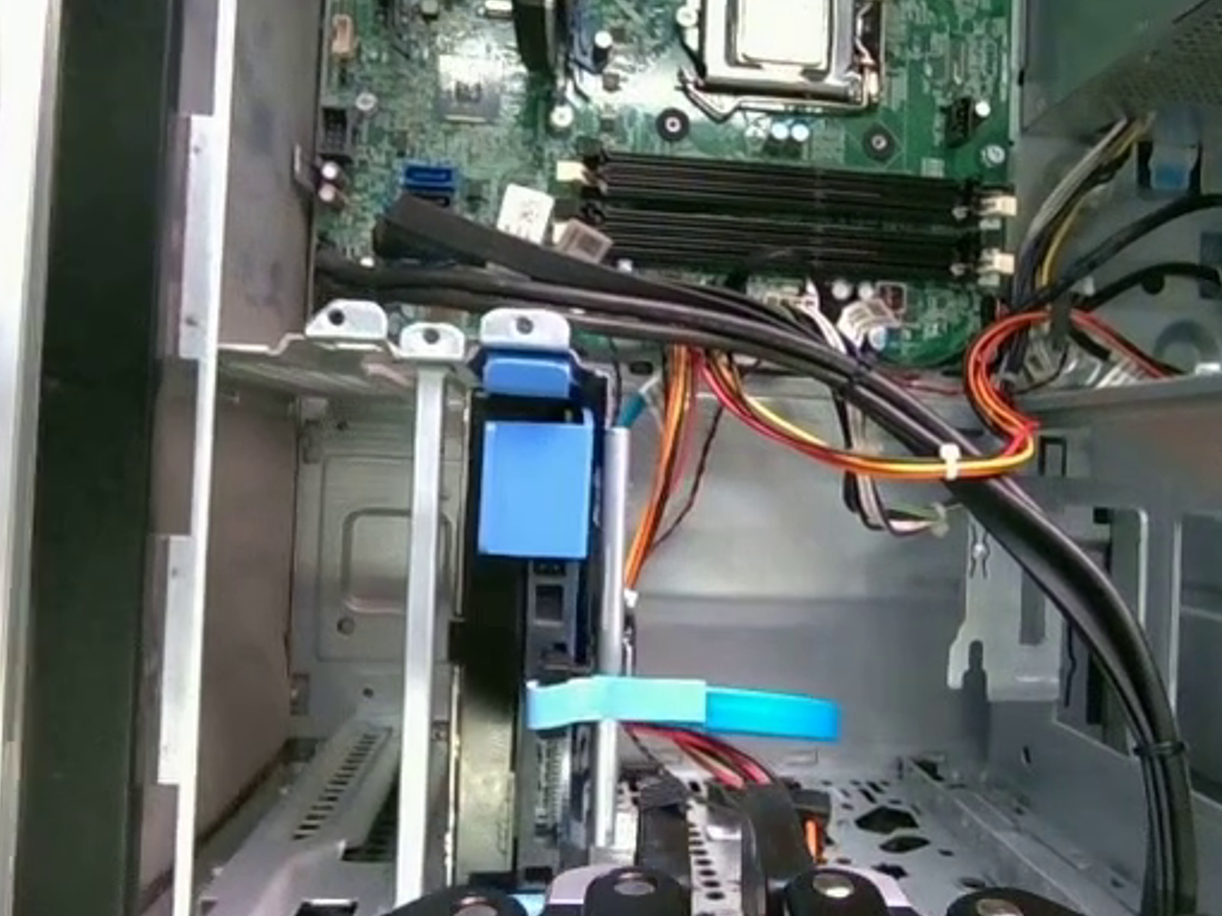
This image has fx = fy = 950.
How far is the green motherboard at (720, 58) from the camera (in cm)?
33.9
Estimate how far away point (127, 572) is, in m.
0.161
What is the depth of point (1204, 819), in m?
0.230
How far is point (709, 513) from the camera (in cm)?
34.8
